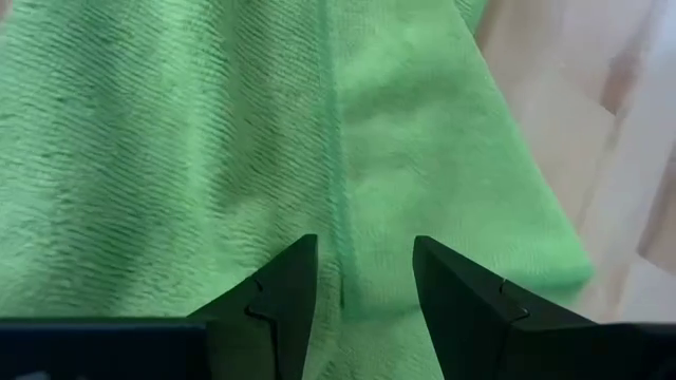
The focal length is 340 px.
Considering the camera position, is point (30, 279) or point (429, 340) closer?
point (30, 279)

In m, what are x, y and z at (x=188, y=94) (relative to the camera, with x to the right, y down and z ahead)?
(-0.048, -0.031, 0.107)

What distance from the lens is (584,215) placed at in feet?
0.55

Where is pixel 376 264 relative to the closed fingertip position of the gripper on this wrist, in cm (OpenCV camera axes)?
(0.3, 0.7, 1.6)

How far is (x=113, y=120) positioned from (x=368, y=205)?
8.6 cm

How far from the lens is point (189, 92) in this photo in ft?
0.35

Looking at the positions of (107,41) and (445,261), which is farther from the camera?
(107,41)

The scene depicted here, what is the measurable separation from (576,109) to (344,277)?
14.2 cm

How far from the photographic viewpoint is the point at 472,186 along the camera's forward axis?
14.1 centimetres

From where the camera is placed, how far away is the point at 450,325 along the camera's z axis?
0.08 metres

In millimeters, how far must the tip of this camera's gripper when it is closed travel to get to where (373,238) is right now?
16

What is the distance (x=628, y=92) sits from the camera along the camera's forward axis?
17.7cm

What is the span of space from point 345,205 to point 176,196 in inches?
2.19

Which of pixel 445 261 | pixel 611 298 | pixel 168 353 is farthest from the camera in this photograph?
pixel 611 298

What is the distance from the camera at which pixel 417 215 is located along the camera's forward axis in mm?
133

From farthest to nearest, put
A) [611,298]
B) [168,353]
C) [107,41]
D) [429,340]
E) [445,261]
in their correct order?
[611,298] → [429,340] → [107,41] → [445,261] → [168,353]

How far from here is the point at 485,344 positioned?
0.215 ft

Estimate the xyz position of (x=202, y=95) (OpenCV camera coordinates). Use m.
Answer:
(-0.044, -0.031, 0.107)

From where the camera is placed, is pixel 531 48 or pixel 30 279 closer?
pixel 30 279

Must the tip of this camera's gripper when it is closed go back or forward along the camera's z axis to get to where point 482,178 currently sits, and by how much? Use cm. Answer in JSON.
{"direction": "forward", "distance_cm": 3.3}

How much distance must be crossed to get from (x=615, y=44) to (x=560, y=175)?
3.05 inches

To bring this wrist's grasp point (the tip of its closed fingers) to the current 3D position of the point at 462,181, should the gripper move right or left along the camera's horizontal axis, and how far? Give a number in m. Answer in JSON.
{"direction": "right", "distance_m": 0.039}

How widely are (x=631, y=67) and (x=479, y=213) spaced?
12.5cm

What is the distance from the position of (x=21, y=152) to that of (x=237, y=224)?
6.1 centimetres

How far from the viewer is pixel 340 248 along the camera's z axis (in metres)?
0.12

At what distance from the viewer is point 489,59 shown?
6.02 inches

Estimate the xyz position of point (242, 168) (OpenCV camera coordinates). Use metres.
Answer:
(-0.032, -0.008, 0.111)
